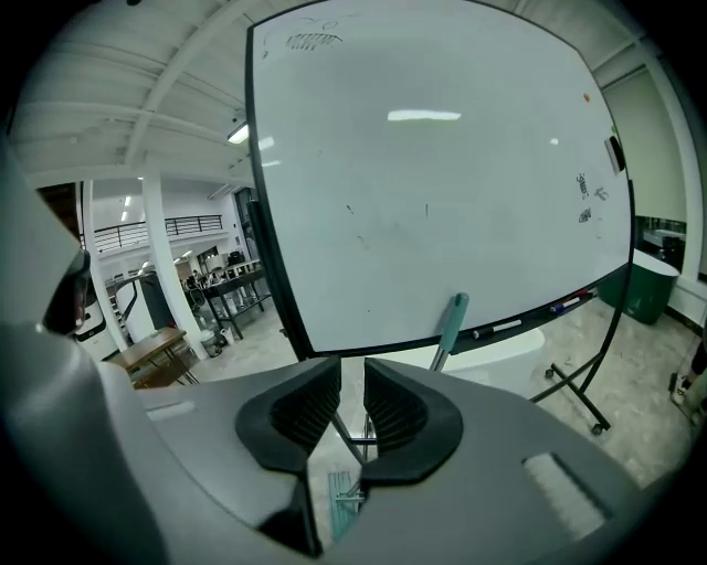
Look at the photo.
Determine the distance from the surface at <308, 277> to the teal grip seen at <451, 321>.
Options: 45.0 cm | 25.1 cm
25.1 cm
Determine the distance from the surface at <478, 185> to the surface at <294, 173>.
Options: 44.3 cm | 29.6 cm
29.6 cm
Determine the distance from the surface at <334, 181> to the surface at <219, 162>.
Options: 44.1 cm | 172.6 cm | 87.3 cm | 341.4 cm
341.4 cm
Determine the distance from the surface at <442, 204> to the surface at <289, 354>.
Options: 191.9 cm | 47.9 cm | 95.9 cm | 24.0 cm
191.9 cm
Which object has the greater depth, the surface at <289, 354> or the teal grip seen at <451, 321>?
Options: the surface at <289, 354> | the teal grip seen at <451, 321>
the surface at <289, 354>
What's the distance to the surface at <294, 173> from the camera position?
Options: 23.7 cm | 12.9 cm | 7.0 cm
23.7 cm
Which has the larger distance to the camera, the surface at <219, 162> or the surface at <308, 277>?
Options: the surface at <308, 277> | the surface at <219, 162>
the surface at <219, 162>
